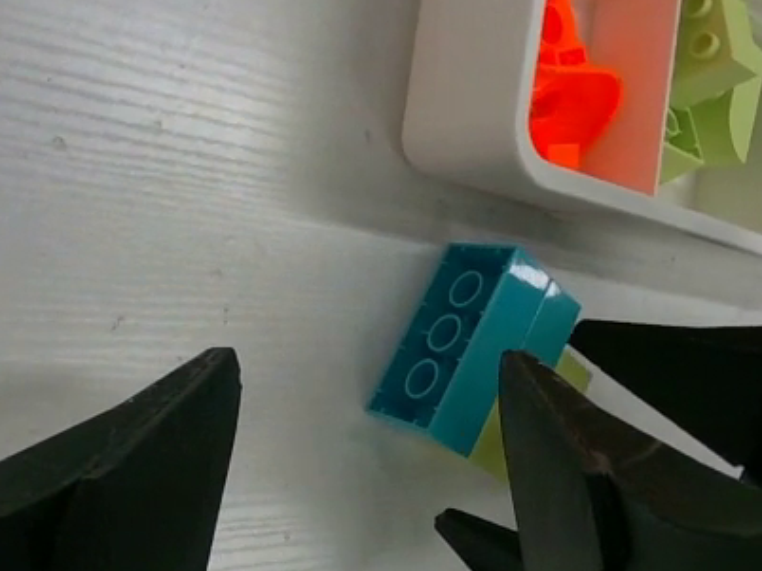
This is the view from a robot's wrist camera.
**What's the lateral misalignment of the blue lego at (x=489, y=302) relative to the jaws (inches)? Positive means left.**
-1.2

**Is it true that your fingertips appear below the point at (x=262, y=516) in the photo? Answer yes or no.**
no

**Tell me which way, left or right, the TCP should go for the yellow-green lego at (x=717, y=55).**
right

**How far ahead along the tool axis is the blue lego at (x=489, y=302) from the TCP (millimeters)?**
52

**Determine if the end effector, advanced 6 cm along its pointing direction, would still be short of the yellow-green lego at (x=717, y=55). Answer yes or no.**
yes

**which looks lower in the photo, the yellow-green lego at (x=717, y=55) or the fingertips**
the fingertips

